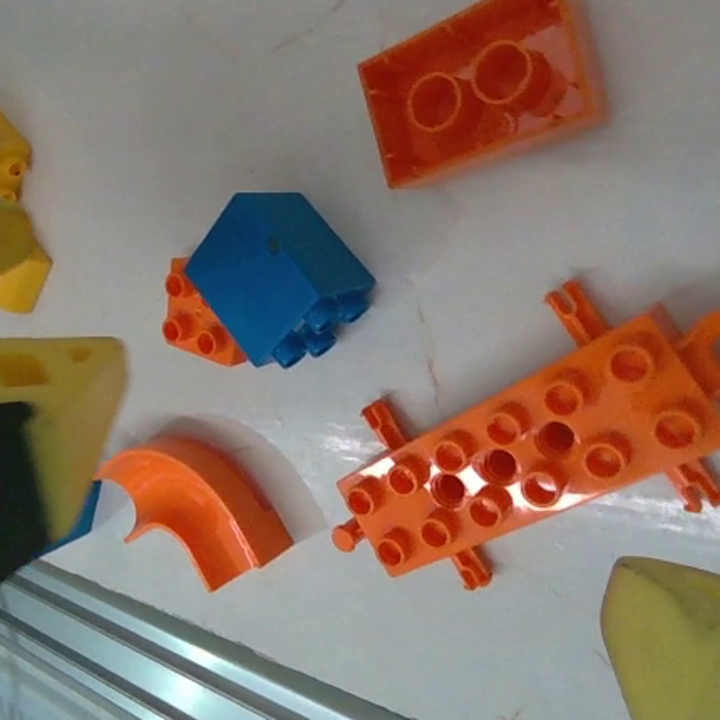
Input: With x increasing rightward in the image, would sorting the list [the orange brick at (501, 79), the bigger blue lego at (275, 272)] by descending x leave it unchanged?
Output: Yes.
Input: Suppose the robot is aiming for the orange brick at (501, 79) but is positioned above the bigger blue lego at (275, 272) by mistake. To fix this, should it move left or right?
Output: Right.
